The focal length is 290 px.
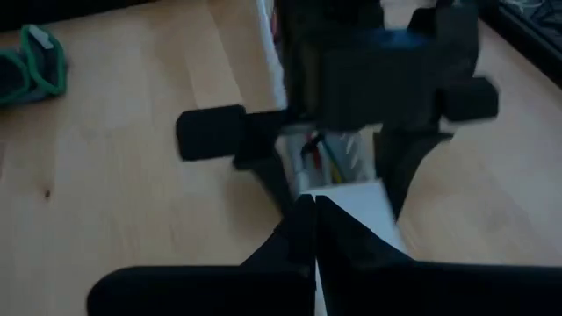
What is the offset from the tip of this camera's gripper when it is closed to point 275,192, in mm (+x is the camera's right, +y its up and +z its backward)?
(-16, -4, -78)

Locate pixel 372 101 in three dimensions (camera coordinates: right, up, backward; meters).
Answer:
(0.037, 0.024, -0.120)

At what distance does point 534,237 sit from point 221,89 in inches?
11.45

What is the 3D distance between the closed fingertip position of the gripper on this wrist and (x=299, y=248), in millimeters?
44

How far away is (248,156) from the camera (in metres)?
0.169

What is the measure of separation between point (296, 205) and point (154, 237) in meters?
0.164

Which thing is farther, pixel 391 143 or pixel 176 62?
pixel 176 62

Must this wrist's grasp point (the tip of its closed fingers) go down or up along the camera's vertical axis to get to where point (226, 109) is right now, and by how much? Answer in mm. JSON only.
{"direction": "up", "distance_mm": 47}

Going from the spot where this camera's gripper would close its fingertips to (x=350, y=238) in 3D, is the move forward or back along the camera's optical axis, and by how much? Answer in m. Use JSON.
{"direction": "back", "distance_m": 0.039}

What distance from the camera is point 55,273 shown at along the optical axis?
20.1cm

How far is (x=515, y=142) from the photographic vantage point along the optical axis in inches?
10.18

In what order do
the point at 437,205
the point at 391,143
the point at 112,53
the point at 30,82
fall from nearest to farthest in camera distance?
the point at 391,143, the point at 437,205, the point at 30,82, the point at 112,53

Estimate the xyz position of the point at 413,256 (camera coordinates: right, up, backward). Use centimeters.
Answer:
(9.5, -7.2, -20.8)

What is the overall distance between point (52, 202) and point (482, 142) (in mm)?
371

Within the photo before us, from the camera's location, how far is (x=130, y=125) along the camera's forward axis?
26.3 cm

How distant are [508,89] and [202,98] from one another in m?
0.311

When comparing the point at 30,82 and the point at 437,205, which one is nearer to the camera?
the point at 437,205

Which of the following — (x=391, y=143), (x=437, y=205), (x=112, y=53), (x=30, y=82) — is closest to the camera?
(x=391, y=143)

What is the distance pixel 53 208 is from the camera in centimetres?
22.5

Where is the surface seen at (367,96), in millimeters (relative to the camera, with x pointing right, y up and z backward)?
(35, 26, -119)

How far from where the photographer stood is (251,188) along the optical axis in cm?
23.3

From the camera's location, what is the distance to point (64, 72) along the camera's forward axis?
293 millimetres

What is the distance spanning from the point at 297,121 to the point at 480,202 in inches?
6.71

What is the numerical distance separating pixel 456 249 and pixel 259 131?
0.170 meters

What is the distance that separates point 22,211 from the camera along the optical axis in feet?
0.733

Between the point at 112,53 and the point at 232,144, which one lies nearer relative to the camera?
the point at 232,144

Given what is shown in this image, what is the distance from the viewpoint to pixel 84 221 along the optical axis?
220 mm
